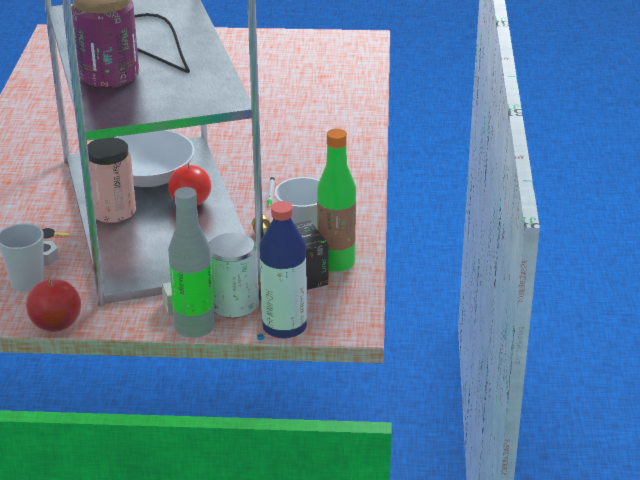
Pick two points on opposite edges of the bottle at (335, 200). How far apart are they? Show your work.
Real span ≈ 5.8 cm
Opposite edges: (317, 200), (355, 200)
Span in the image = 355 - 317 = 38 px
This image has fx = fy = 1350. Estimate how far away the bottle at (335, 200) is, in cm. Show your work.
Distance from the camera = focal length · real span / span in the image = 1350 · 5.8 / 38 = 206.1 cm
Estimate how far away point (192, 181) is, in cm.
221.0
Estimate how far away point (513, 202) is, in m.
1.98
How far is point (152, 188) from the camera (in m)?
2.30
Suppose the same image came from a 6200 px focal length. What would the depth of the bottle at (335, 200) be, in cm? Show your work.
Distance from the camera = focal length · real span / span in the image = 6200 · 5.8 / 38 = 946.3 cm
